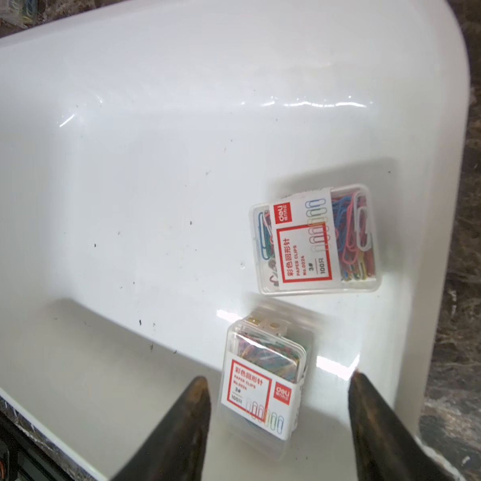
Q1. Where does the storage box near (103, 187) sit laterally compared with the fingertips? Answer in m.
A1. left: 0.162 meters

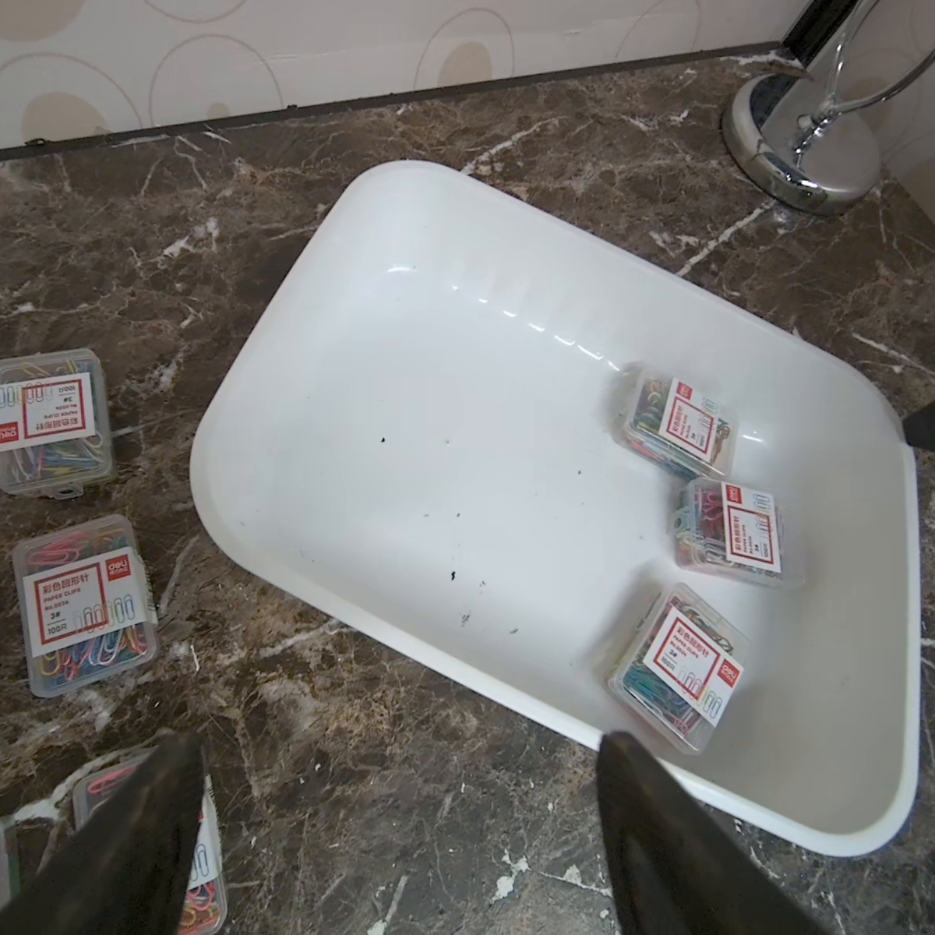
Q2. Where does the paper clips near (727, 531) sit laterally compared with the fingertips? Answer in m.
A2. right: 0.194 meters

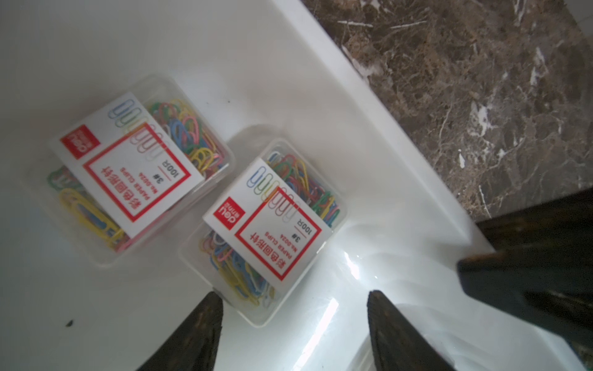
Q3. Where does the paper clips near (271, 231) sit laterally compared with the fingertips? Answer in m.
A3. left: 0.010 meters

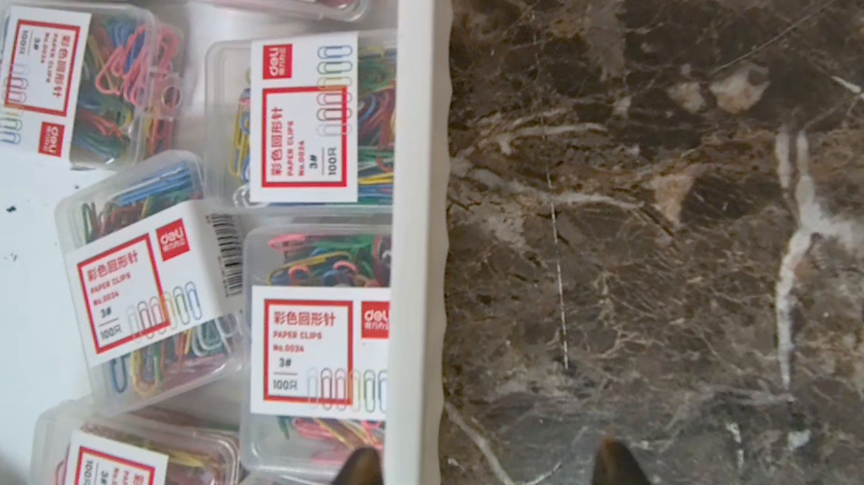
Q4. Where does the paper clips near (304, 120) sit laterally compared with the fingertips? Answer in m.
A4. left: 0.056 meters

